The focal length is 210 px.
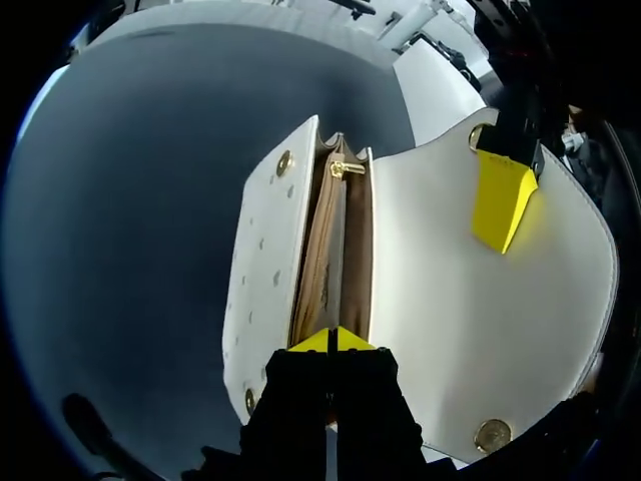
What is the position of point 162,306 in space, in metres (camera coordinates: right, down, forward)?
(-0.161, 0.055, 0.149)

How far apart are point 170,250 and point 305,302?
0.157 meters

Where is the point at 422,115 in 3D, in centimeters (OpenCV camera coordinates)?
(19.1, -28.0, 35.4)

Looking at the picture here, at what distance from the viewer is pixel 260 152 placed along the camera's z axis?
0.223 metres

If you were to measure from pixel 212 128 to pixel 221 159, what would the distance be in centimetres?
5.0

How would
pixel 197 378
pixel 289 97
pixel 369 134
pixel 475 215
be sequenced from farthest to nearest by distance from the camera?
1. pixel 369 134
2. pixel 289 97
3. pixel 197 378
4. pixel 475 215

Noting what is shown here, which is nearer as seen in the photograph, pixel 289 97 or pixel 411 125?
pixel 289 97

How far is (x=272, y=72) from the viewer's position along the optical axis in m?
0.248

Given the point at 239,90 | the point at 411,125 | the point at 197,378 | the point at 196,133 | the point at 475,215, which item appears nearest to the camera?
the point at 475,215

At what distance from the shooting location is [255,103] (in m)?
0.228

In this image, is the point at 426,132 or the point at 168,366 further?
the point at 426,132

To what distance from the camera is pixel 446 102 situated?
0.290 meters

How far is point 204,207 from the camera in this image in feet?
0.607

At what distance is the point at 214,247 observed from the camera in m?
0.186

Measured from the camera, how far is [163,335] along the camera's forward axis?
144 millimetres

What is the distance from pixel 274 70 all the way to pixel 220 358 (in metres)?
0.413

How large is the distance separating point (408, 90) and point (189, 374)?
65.5cm

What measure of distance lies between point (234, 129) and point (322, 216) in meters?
0.198

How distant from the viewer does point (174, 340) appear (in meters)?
0.149

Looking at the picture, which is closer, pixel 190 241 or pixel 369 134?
pixel 190 241

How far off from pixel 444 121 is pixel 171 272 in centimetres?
46.6

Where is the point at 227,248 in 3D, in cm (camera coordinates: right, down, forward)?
(-10.2, -0.1, 19.2)

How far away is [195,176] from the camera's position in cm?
18.3
